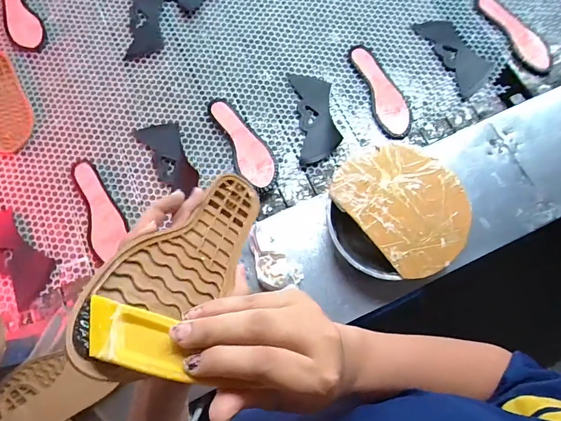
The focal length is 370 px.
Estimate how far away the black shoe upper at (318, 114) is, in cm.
79.5
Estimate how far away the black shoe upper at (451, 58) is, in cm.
86.1
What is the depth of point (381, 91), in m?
0.81
